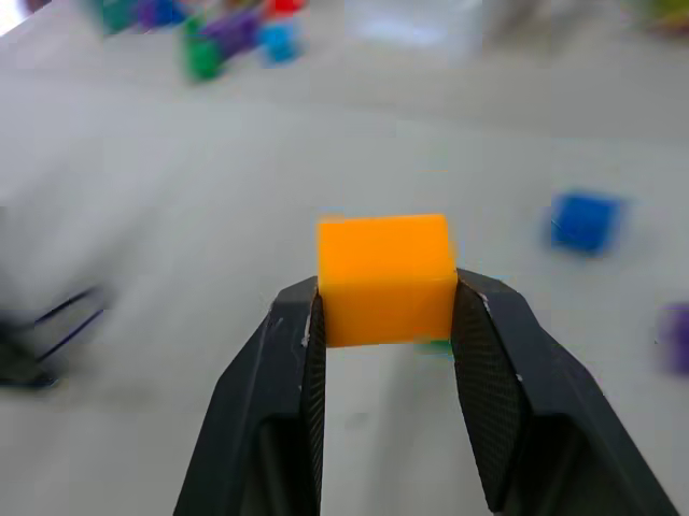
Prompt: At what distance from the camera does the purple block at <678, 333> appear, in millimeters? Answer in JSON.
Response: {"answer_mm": 192}

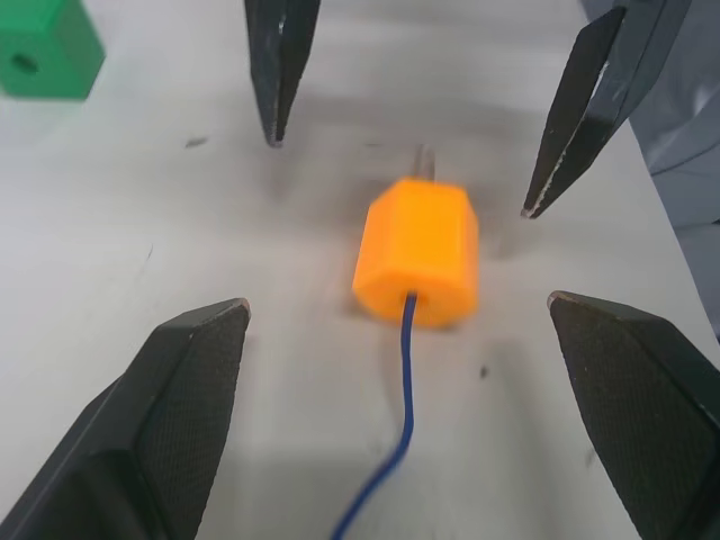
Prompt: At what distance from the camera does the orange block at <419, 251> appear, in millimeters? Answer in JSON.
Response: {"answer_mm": 100}

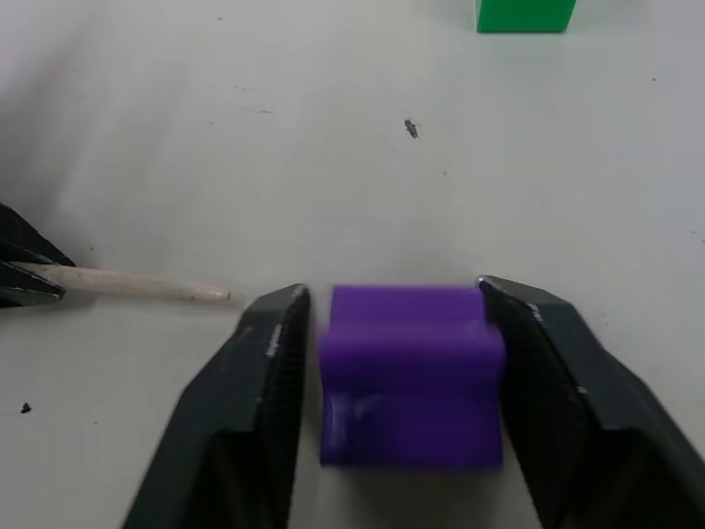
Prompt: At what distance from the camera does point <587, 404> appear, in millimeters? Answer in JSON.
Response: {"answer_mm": 59}

